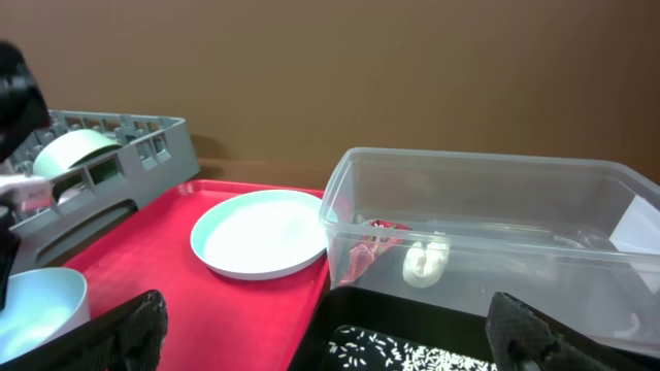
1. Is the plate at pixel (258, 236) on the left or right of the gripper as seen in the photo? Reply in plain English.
To grasp the plate at pixel (258, 236), the jaws have to slide left.
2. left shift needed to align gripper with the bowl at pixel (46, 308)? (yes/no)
Yes.
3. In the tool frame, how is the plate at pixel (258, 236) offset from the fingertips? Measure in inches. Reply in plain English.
In the gripper's own frame, the offset from the fingertips to the plate at pixel (258, 236) is 3.6 in left, 6.8 in down and 11.7 in forward.
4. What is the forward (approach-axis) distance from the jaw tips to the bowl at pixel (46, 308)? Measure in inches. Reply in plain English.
The approach-axis offset between the TCP and the bowl at pixel (46, 308) is 6.4 in.
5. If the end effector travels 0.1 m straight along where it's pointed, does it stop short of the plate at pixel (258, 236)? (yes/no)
Yes.
